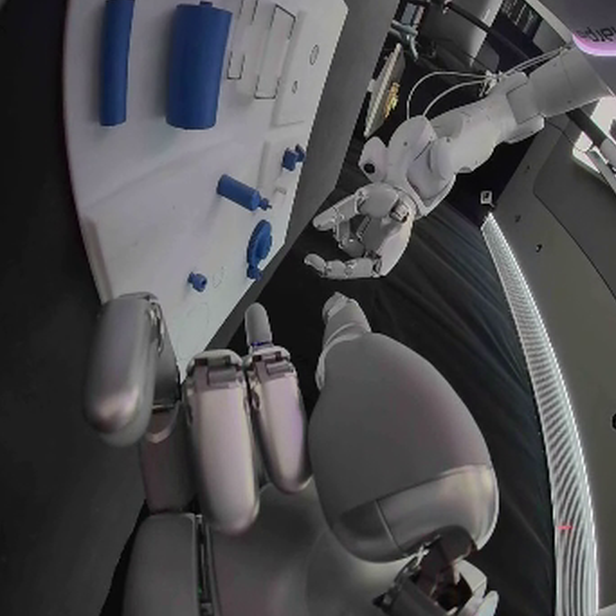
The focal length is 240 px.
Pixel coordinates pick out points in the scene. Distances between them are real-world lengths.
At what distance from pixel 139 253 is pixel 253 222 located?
206 millimetres

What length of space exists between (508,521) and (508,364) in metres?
0.83

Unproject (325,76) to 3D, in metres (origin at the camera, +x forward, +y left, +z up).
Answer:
(0.324, -0.021, 0.295)

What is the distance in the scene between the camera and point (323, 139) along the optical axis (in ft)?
1.62

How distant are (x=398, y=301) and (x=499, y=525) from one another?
0.93 meters

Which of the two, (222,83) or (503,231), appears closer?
(222,83)

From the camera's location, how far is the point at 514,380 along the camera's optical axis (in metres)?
1.12

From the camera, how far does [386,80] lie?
1297mm

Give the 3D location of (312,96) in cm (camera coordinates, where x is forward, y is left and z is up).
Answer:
(31.8, -0.2, 25.5)

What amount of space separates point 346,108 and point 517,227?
2.35 metres

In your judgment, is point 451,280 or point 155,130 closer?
point 155,130

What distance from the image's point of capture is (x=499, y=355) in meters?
1.20

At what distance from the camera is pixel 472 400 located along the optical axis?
0.93 m

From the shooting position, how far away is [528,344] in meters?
1.28

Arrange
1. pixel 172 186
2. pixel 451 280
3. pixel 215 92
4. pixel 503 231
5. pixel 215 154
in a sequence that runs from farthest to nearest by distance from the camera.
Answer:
pixel 503 231, pixel 451 280, pixel 215 154, pixel 172 186, pixel 215 92

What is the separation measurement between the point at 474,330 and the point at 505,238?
1473mm

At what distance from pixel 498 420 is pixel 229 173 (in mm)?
1328

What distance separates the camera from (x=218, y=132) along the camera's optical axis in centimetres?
18.6

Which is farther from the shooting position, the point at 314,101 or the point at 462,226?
the point at 462,226

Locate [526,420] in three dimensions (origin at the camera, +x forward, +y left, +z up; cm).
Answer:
(97.2, -124.4, -49.7)

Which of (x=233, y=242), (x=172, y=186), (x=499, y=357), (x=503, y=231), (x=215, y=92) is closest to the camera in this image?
(x=215, y=92)

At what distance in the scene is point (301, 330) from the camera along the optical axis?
845 millimetres

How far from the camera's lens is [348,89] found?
49.0cm
